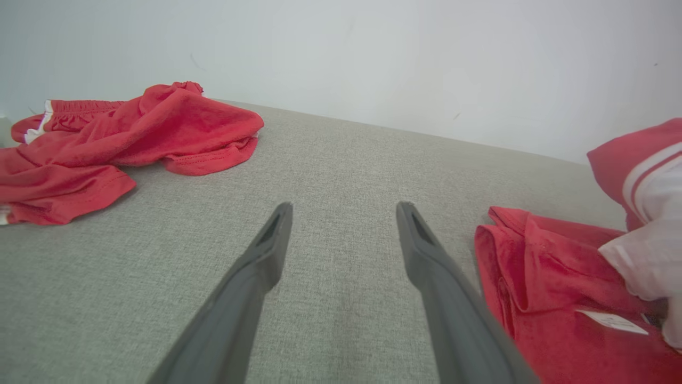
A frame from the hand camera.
Query: Distance of the garment at pixel (543, 277) from the lens (centimetres)? Return JSON.
Result: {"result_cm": 17.7}
Query: If I'm looking through this camera, how far away is the spot at pixel (195, 244) (centimetres)? Return JSON.
Result: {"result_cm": 18.9}
Query: Verify: the spot at pixel (94, 47) has smaller depth from the camera than the spot at pixel (187, 95). Return JSON.
Result: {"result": false}
Query: How far is the spot at pixel (229, 160) from me, looking through this camera (centimetres)? Return JSON.
Result: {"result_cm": 26.1}
Query: Given 20 centimeters, is the spot at pixel (411, 239) nearer the camera than that? Return JSON.
Result: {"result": true}
